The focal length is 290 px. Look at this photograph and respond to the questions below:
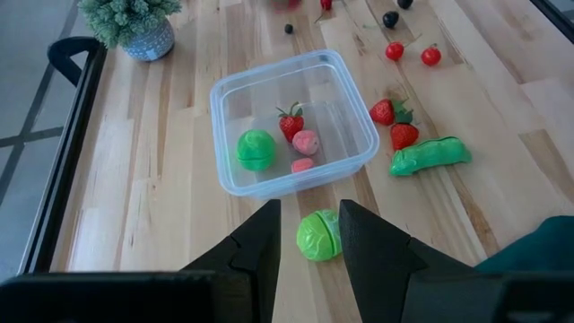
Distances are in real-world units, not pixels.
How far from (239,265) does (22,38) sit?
12.165 ft

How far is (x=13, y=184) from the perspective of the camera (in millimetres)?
1742

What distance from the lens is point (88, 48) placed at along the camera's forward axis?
0.552m

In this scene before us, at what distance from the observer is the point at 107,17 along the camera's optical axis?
1.442 feet

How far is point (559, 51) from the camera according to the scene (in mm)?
400

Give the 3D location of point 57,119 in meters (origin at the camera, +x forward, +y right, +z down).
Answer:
(1.987, -1.603, -0.310)

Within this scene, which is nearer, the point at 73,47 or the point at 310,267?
the point at 310,267

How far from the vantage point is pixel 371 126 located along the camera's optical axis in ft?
0.997

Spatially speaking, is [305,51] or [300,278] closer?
[300,278]

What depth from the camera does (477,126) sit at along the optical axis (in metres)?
0.361

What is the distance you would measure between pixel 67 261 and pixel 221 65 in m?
0.363

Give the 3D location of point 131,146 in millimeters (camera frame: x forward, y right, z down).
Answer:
(440, -241, -27)

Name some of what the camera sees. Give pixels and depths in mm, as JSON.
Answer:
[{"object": "tupperware", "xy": [279, 68], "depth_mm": 378}, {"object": "green ball", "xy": [256, 149], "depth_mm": 348}, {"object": "pea pod", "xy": [429, 154], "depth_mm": 322}]

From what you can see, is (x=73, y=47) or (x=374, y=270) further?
(x=73, y=47)

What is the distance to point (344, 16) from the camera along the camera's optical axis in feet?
1.683

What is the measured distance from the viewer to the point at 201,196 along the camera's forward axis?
37.7 cm

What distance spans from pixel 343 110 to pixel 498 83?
0.213m

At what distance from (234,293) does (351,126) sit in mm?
346
